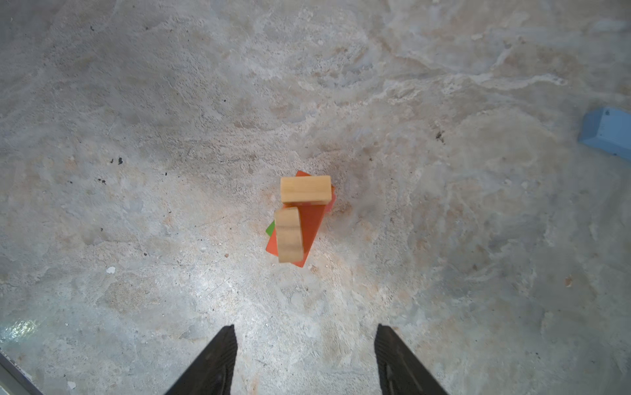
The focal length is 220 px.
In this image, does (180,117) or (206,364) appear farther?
(180,117)

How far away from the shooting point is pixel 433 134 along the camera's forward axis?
8.62 inches

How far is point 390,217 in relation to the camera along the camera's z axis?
0.712 ft

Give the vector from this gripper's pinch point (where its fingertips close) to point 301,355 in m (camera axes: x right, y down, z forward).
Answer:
(-0.001, 0.078, 0.120)

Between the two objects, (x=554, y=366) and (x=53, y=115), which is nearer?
(x=554, y=366)

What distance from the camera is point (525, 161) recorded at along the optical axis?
0.707 feet

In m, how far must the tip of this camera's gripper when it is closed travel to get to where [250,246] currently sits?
0.137

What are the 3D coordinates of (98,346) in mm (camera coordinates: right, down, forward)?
(-205, 123, 219)

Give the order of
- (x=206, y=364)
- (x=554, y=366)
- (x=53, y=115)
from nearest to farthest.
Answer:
1. (x=206, y=364)
2. (x=554, y=366)
3. (x=53, y=115)

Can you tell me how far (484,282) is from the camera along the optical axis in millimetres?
212

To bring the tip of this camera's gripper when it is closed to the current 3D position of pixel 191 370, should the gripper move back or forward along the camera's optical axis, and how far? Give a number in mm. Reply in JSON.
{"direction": "back", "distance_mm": 25}

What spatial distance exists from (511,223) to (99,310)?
0.413 m

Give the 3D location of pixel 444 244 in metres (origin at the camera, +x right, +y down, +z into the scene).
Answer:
(0.136, 0.029, 0.215)

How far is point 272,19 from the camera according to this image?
0.228m

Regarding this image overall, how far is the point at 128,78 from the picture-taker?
0.229 metres

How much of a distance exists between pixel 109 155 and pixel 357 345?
12.02 inches

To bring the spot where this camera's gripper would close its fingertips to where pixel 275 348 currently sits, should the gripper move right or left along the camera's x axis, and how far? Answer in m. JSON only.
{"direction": "left", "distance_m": 0.026}

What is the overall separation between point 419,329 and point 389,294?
42 mm

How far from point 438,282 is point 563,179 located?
0.499ft

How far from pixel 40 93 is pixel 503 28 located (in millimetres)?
475

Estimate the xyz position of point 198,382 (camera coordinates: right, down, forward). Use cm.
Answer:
(-3.1, 4.6, 6.4)

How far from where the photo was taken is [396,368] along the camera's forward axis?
7.0 centimetres

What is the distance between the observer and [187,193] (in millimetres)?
223

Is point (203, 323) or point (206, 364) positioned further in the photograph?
point (203, 323)

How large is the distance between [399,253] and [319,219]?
10.5cm

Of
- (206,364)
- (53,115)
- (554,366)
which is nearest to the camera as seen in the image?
(206,364)

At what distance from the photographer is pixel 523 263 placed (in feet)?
0.696
